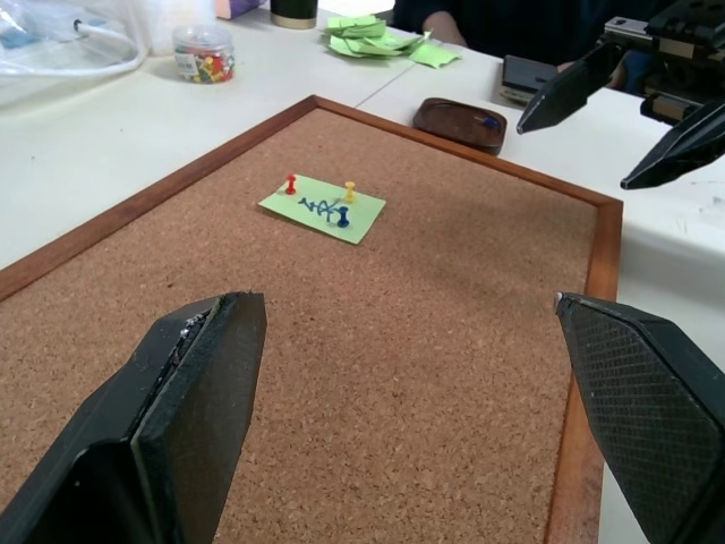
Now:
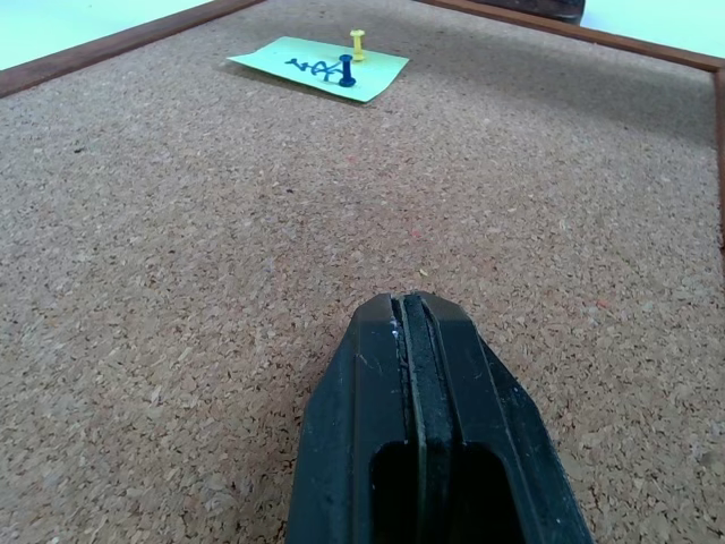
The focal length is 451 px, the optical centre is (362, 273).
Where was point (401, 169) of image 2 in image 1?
[381, 300]
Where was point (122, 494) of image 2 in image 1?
[245, 512]
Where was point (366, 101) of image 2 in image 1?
[357, 243]
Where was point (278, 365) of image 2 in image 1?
[316, 439]
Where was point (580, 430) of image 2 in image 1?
[476, 474]
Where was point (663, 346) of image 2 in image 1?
[527, 425]
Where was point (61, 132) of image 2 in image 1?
[154, 269]
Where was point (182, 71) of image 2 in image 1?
[226, 211]
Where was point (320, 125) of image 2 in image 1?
[326, 262]
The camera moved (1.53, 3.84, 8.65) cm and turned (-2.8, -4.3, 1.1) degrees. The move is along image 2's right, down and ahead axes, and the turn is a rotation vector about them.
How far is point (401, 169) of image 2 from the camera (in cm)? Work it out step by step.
Same point in image 1: (381, 300)
Lens distortion: small
Without the rotation = (381, 300) rotated by (2.8, 4.3, -1.1) degrees = (415, 277)
Parallax in y = 277 - 169 = 108 px
Pixels from centre = 277 - 273 = 4 px
Depth = (focal length * move down - pixels from centre * move ahead) / parallax = (451 * 3.84 - 4 * 8.65) / 108 = (1731.84 - 34.6) / 108 = 1697.24 / 108 = 15.7 cm
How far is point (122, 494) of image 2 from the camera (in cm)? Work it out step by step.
Same point in image 1: (245, 512)
Lens distortion: small
Without the rotation = (245, 512) rotated by (2.8, 4.3, -1.1) degrees = (287, 483)
Parallax in x = 287 - 122 = 165 px
Pixels from centre = 287 - 362 = -75 px
Depth = (focal length * move right - pixels from centre * move ahead) / parallax = (451 * 1.53 - (-75) * 8.65) / 165 = (690.03 - (-648.75)) / 165 = 1338.78 / 165 = 8.1 cm
